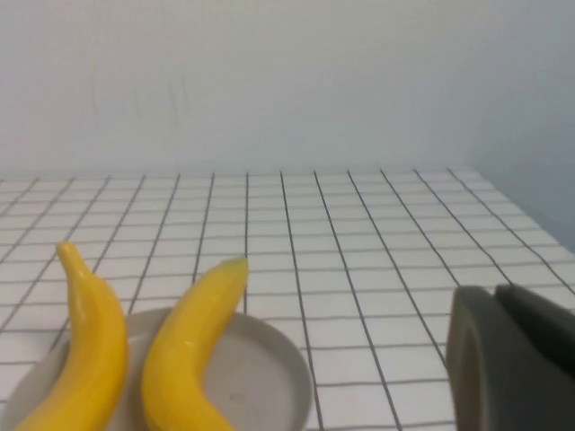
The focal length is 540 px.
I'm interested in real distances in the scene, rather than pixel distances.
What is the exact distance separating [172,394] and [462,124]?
53.0cm

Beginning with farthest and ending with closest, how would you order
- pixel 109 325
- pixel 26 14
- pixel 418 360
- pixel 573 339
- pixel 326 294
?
pixel 26 14
pixel 326 294
pixel 418 360
pixel 109 325
pixel 573 339

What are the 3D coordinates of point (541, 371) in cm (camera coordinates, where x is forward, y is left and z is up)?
(8.2, -3.9, -2.3)

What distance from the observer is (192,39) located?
62.4cm

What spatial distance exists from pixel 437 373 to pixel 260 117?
39.8cm

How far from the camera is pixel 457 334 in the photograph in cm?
11.4

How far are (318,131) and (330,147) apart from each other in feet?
0.088

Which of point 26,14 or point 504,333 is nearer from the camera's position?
point 504,333

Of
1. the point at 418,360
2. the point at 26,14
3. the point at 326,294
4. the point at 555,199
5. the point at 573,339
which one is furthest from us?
the point at 555,199

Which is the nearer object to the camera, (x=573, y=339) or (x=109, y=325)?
(x=573, y=339)

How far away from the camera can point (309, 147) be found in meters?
0.692

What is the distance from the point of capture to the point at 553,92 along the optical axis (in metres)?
0.670

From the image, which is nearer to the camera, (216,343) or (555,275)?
(216,343)

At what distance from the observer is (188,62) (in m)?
0.635

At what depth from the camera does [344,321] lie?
0.432 m

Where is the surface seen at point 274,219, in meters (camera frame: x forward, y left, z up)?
(0.597, 0.005, 0.002)

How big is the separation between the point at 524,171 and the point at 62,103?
0.591 m

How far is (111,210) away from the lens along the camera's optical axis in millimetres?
611

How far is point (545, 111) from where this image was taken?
26.82 inches

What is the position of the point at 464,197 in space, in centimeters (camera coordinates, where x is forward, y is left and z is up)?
(66.0, -22.5, 3.0)

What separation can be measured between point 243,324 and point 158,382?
106mm

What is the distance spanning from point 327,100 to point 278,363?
15.09 inches

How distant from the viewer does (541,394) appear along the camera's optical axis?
76 millimetres
